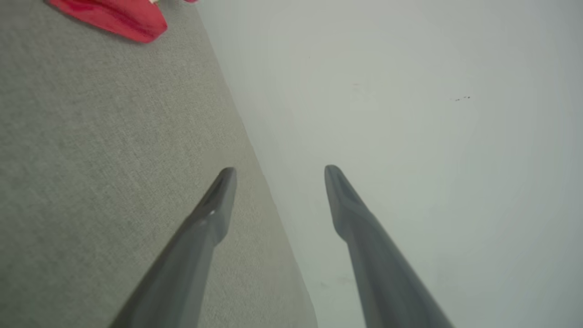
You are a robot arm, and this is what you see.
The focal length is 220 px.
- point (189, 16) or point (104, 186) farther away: point (189, 16)
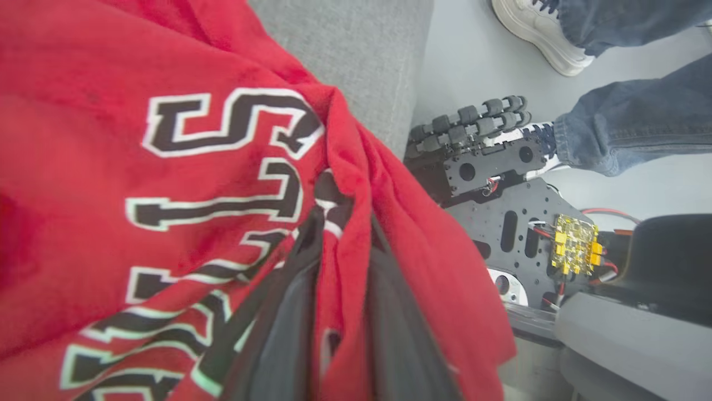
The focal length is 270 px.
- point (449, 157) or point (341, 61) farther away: point (449, 157)
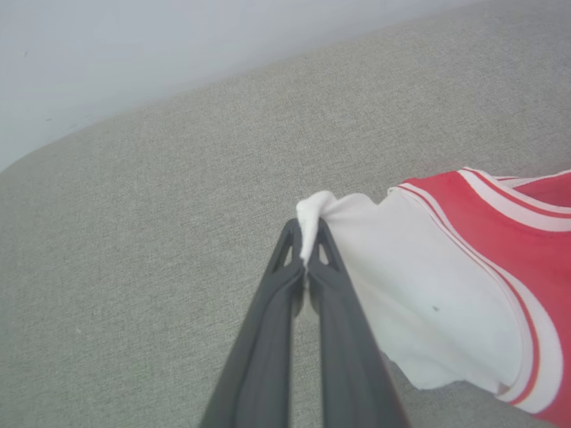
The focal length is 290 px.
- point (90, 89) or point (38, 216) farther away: point (90, 89)
